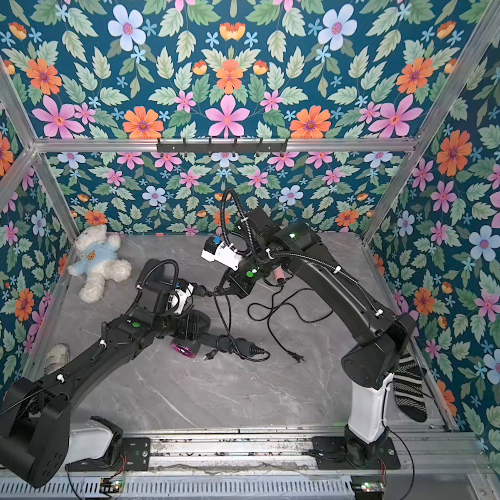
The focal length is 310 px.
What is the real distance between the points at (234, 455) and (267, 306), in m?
0.44
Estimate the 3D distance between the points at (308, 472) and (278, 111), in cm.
95.6
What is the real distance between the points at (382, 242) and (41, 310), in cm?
126.9
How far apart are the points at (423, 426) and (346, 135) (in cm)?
84.5
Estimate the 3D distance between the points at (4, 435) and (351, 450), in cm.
66.8
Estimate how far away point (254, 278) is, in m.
0.66
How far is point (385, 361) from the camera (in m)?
0.46
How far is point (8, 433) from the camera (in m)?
0.42
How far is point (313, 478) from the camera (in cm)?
72.1
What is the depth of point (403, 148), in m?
0.95
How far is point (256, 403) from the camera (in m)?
0.83
